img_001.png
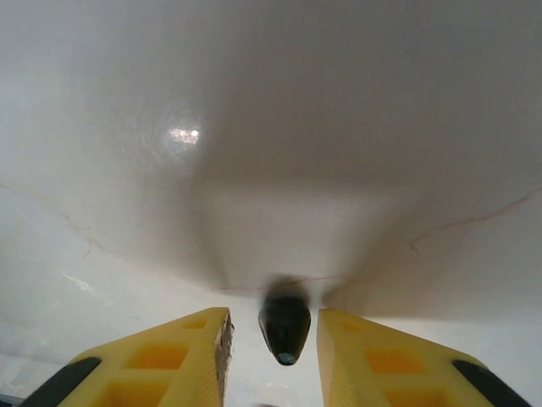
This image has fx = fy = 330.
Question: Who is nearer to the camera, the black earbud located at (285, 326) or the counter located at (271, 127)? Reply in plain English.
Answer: From the camera's viewpoint, the closer of the black earbud located at (285, 326) and the counter located at (271, 127) is the counter.

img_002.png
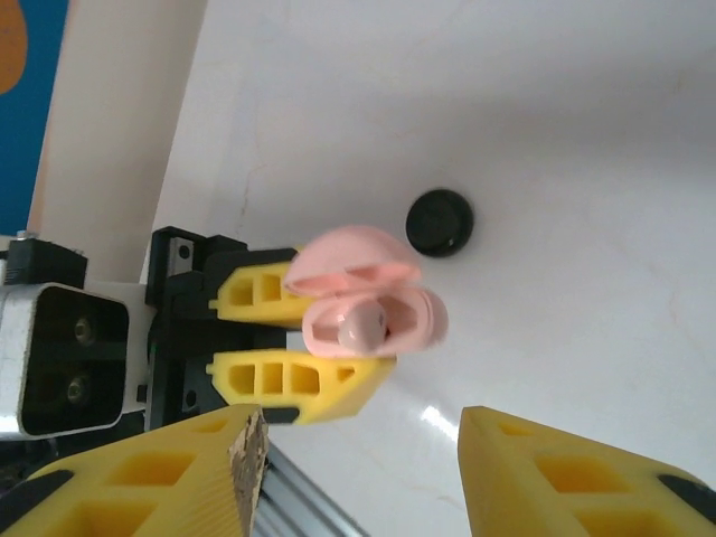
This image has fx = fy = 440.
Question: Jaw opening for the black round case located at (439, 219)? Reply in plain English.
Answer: Side to side, the width of the black round case located at (439, 219) is about 0.046 meters.

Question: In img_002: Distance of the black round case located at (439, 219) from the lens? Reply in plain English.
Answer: The distance between the lens and the black round case located at (439, 219) is 0.299 meters.

